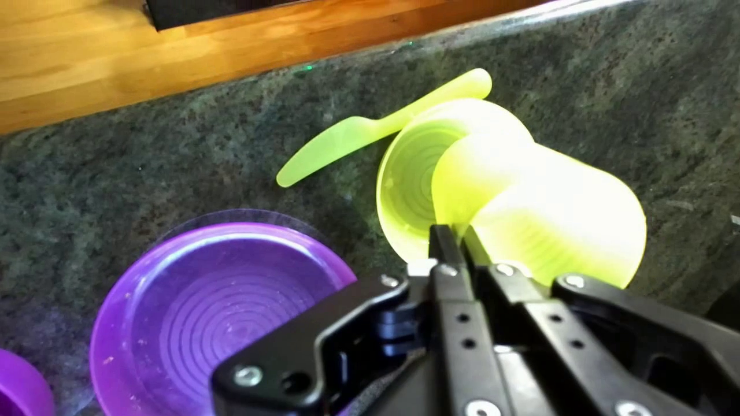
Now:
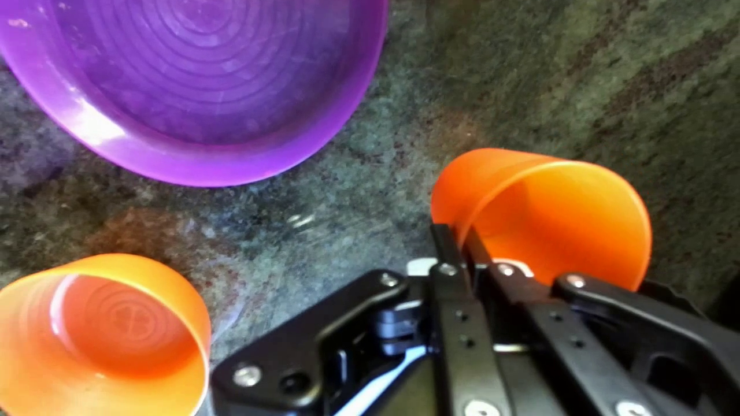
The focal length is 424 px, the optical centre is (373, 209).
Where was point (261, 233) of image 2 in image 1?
out of view
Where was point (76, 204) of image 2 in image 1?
out of view
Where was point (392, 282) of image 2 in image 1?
on the gripper
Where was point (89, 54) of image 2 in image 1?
[151, 372]
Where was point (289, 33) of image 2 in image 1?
hidden
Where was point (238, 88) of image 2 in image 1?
hidden
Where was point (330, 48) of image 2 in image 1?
hidden
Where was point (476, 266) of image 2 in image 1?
on the gripper
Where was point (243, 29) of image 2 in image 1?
hidden
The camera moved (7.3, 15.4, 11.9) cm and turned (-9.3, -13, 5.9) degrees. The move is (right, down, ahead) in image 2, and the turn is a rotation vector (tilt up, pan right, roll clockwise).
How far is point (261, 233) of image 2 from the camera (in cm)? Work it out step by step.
Same point in image 1: out of view, so can't triangulate
Depth by eye ≈ 26.1 cm
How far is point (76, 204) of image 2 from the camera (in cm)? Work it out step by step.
Same point in image 1: out of view, so can't triangulate
Depth by eye ≈ 24.8 cm
